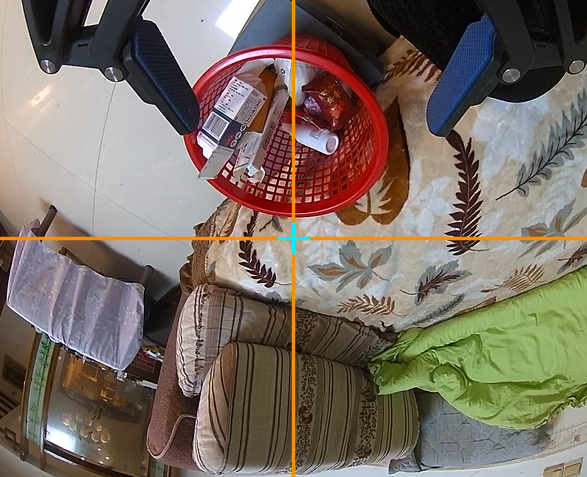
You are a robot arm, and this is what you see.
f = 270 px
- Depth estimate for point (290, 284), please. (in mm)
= 532
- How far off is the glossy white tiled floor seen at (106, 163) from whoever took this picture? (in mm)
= 930
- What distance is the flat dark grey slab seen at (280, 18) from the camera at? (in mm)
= 284
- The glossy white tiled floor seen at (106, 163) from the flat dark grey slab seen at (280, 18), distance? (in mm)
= 1010
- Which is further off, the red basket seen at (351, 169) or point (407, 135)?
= red basket seen at (351, 169)
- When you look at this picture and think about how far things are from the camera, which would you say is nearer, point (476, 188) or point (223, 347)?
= point (476, 188)
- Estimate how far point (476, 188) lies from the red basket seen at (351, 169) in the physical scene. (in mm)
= 155
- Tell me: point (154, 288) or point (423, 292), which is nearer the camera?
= point (423, 292)
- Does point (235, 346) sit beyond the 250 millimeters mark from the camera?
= yes
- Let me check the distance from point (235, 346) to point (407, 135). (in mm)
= 516
